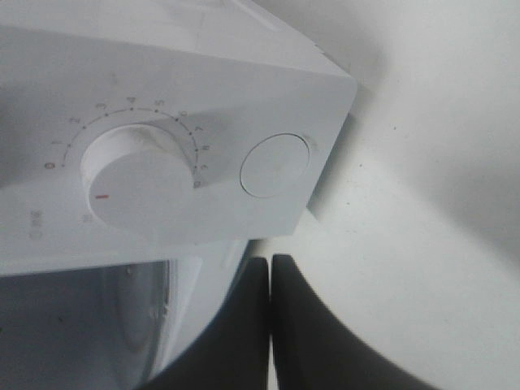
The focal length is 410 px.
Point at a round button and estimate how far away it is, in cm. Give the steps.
Pixel: (273, 166)
Edges: (244, 188), (304, 141)
Apparent size = sqrt((304 - 244)^2 + (188 - 141)^2) = 76 px
Actual size: about 3.4 cm
Depth = focal length * actual size / apparent size = 410 * 3.4 / 76 = 18.3 cm
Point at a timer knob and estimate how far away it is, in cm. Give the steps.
Pixel: (136, 172)
Edges: (84, 190), (189, 166)
Apparent size = sqrt((189 - 84)^2 + (190 - 166)^2) = 108 px
Actual size: about 3.5 cm
Depth = focal length * actual size / apparent size = 410 * 3.5 / 108 = 13.3 cm
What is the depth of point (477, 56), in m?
0.15
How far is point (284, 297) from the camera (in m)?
0.09
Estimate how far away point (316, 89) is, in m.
0.17
